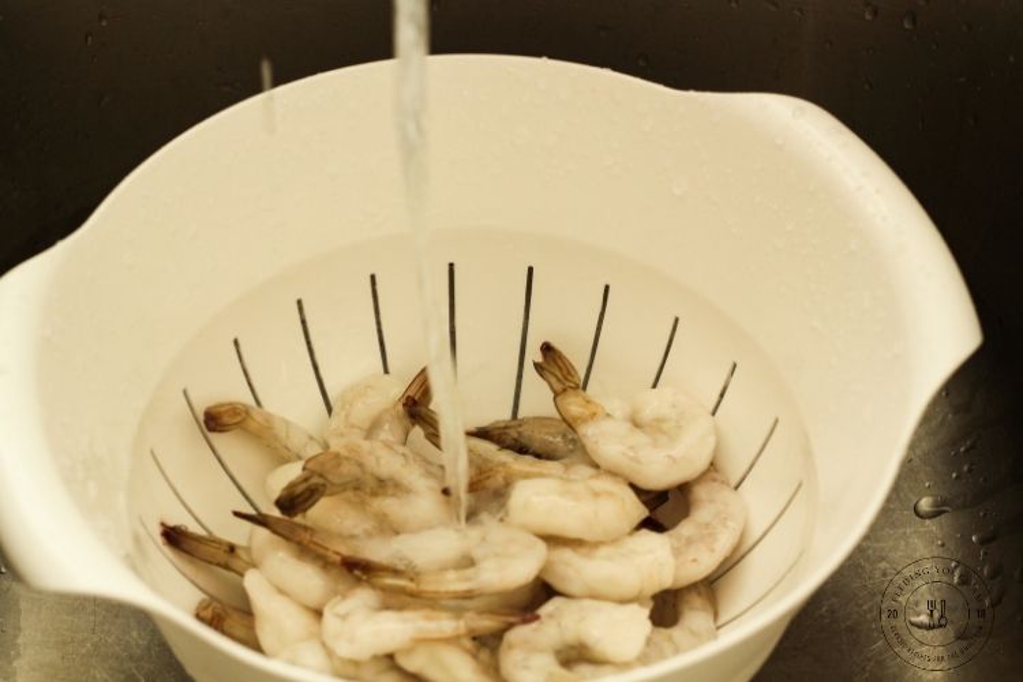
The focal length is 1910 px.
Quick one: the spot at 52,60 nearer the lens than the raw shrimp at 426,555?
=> No
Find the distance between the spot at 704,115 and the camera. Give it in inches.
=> 21.0 inches
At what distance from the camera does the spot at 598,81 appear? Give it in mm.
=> 546 millimeters
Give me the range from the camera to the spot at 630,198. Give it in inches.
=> 22.0 inches
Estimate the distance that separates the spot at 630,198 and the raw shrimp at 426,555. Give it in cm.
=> 13.0 centimeters
